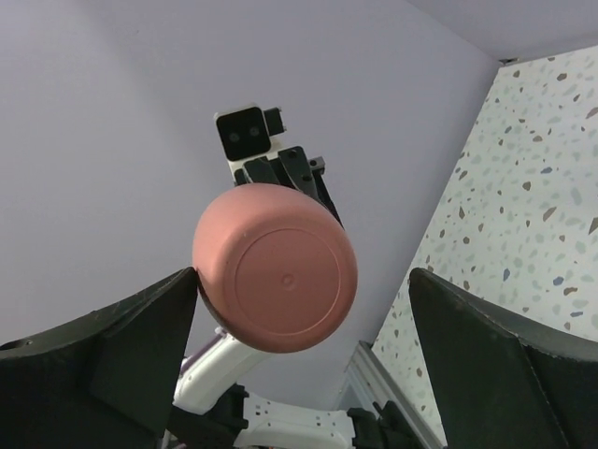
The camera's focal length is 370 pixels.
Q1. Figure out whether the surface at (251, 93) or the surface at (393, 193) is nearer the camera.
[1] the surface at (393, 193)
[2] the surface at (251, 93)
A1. [2]

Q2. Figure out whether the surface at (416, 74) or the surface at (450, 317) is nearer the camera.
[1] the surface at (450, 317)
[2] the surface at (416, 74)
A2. [1]

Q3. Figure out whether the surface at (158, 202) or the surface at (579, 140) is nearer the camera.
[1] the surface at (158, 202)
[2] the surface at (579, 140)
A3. [2]

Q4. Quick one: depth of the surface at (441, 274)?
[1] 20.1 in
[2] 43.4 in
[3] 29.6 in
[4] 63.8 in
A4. [3]

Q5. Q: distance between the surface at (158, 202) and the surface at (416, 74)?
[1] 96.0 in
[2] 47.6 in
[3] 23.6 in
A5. [3]

